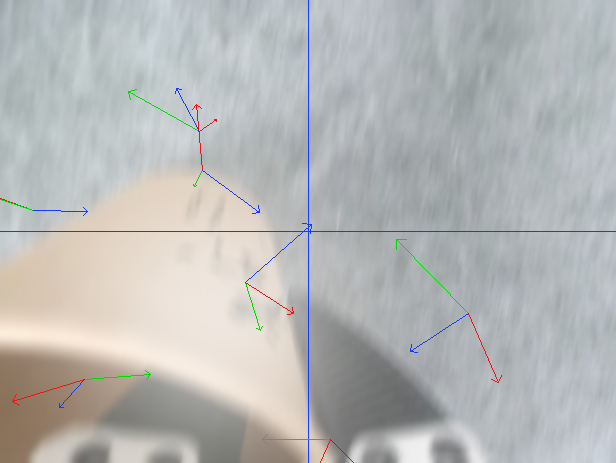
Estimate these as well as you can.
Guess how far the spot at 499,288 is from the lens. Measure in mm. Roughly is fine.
149 millimeters
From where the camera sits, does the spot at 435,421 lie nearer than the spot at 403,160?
yes
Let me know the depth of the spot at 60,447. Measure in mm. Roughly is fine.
66 millimeters
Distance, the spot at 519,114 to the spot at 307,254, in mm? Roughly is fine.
83 millimeters
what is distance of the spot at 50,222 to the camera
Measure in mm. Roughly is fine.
132 millimeters
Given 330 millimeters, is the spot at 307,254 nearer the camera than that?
yes
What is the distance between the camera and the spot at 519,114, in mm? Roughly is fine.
143 millimeters
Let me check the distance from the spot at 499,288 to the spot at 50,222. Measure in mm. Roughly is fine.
146 millimeters
